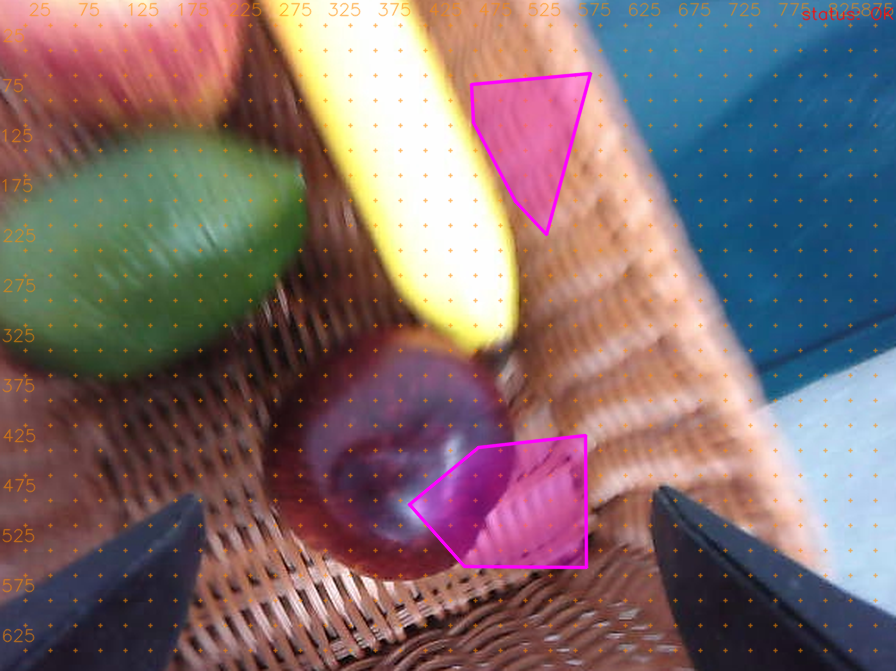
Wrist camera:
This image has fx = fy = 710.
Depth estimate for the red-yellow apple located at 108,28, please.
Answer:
Approximately 0.169 m
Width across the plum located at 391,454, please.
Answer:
Approximately 0.058 m
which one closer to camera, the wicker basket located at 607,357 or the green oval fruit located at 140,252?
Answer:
The green oval fruit
